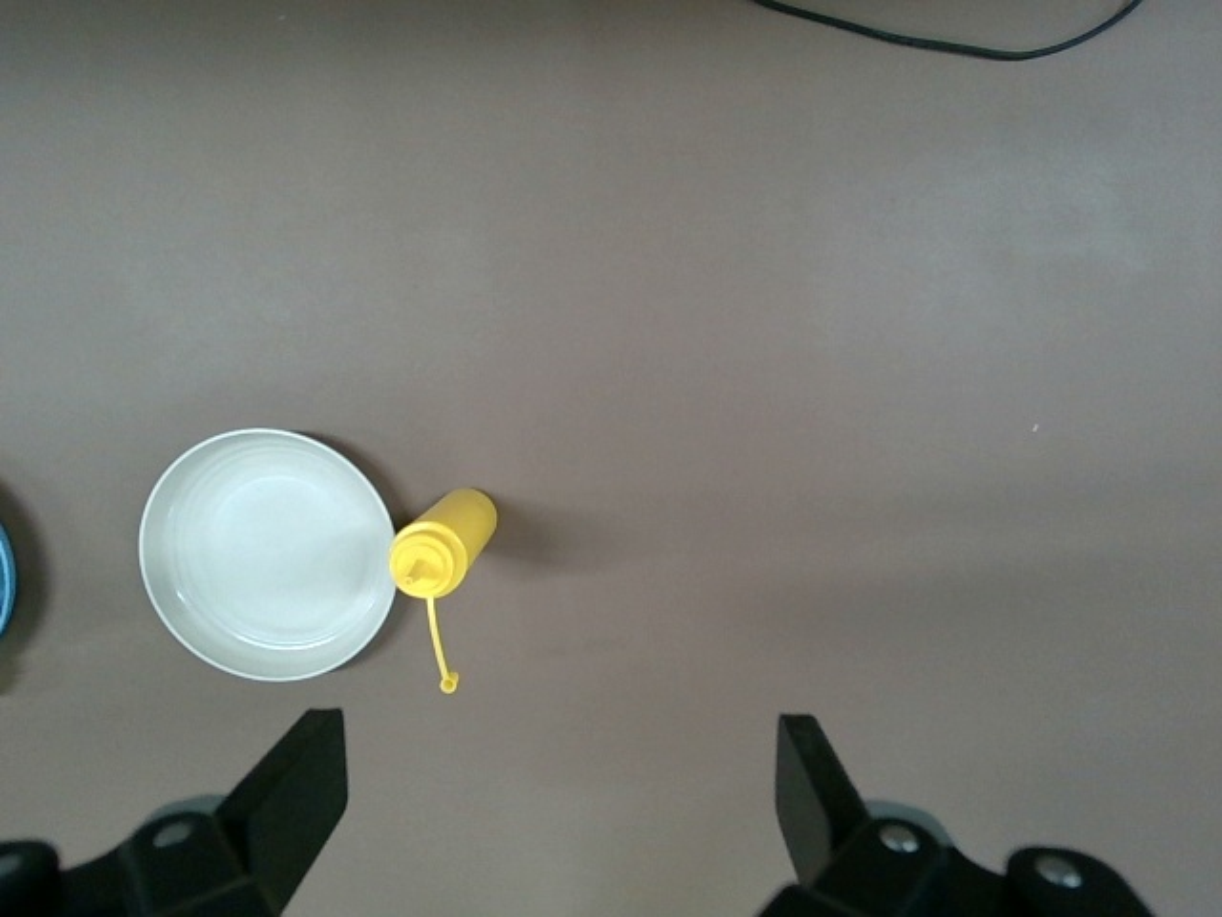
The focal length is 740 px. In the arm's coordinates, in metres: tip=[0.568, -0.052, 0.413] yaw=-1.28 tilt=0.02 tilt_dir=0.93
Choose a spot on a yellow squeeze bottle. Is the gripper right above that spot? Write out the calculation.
Yellow squeeze bottle: pixel (434, 553)
Spot straight below the gripper: (603, 485)
Gap right in the image ≈ -0.096 m
Gap up in the image ≈ -0.019 m
Image right, in the arm's axes = (cos(yaw), sin(yaw)) = (cos(-1.28), sin(-1.28)) = (0.287, -0.958)
Image up, in the arm's axes = (-sin(yaw), cos(yaw)) = (0.958, 0.287)
Move = gap right · image right + gap up · image up = -0.096 · (0.287, -0.958) + (-0.019) · (0.958, 0.287) = (-0.046, 0.087) m
Goal = tip + move = (0.568, -0.052) + (-0.046, 0.087) = (0.522, 0.035) m
Distance to move = √((-0.046)² + 0.087²) = 0.098 m
Lined up (within 0.02 m)? 0.098 ≥ 0.02, so no
